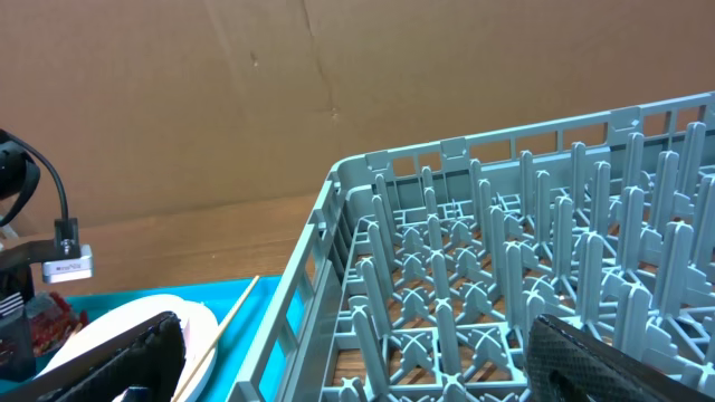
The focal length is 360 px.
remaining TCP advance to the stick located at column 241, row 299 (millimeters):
225
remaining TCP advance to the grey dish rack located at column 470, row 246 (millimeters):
238
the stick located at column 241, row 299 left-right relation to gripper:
left
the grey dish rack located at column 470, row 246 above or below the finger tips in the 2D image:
above
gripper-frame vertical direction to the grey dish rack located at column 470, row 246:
down
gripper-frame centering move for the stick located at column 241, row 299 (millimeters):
118 to the left, 179 down
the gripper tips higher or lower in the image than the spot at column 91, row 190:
lower
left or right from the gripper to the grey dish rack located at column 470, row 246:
right
